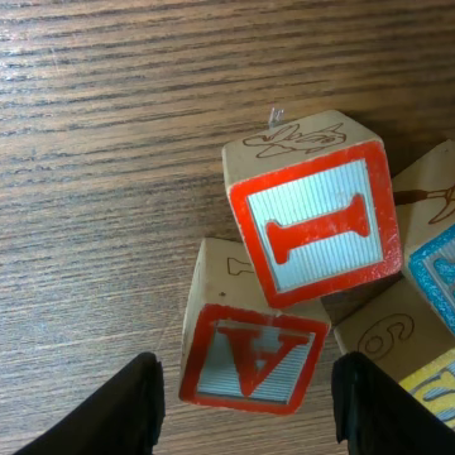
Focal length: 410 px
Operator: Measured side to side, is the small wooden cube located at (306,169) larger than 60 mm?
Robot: no
